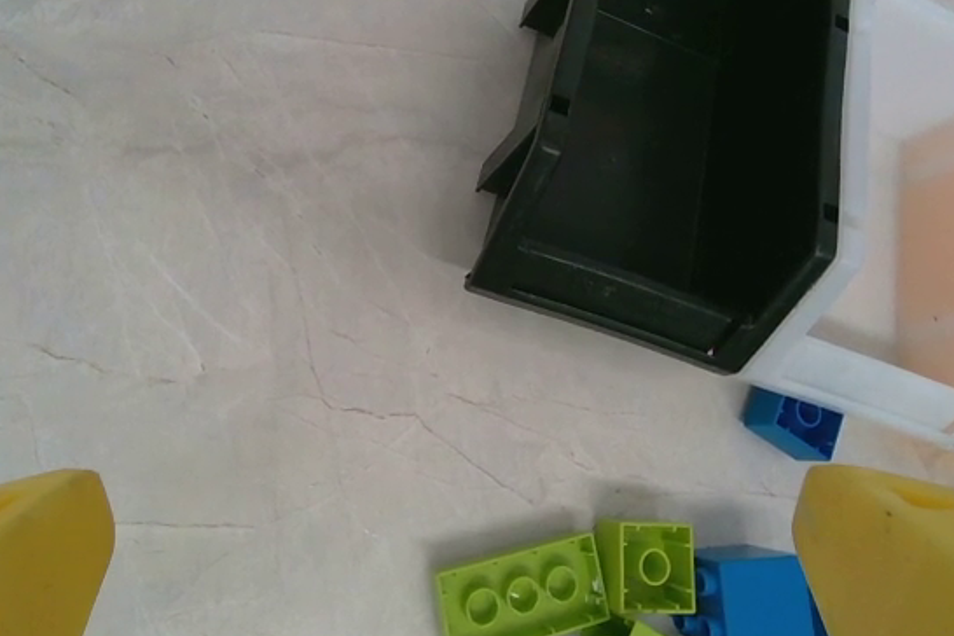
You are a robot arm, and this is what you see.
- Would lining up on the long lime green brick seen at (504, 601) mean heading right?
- Yes
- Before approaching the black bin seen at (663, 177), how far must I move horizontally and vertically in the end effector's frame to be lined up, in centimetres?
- 10.4 cm right, 4.3 cm down
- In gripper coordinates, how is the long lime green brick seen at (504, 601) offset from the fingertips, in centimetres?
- 2.1 cm right, 15.6 cm down, 10.0 cm forward
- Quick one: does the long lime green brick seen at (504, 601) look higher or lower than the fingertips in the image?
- Lower
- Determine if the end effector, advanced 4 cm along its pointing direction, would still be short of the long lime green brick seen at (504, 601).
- Yes
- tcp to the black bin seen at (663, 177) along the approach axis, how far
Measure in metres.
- 0.243 m
